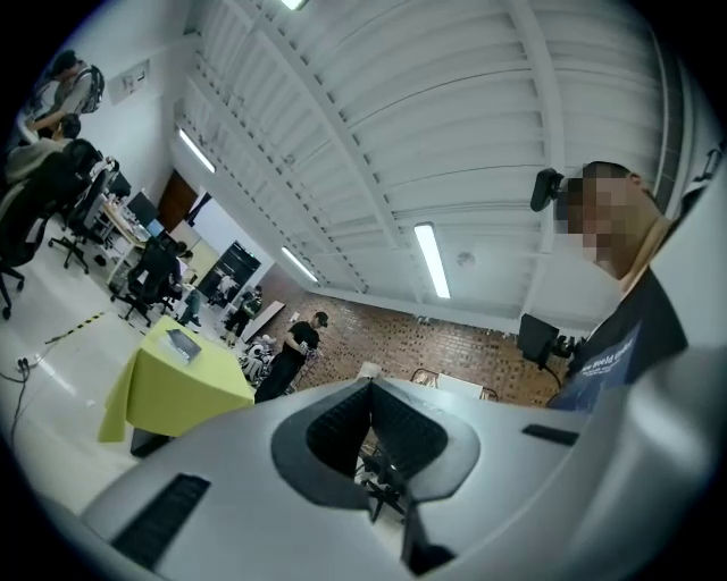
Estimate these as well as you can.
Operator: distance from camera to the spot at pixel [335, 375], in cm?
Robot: 304.1 cm
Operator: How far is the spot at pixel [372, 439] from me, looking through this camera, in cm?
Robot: 196.3 cm
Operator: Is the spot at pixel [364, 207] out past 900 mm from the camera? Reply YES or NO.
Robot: YES
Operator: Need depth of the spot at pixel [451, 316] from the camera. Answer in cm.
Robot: 270.1 cm
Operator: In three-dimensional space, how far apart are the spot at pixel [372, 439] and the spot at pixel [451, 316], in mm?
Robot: 2260 mm
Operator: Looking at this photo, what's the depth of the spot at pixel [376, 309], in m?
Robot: 3.590 m
